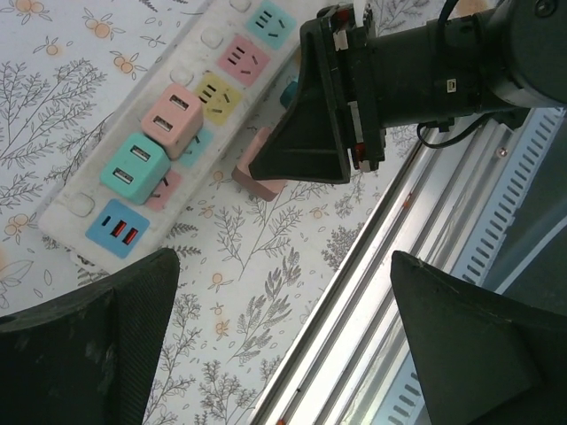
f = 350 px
Relative to the power strip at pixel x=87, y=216, does the gripper go away from or toward it when sliding slightly left in the camera's view? Toward.
In a per-half count of items, which half's total, left or right, does the teal plug at pixel x=138, y=166 add to? Left.
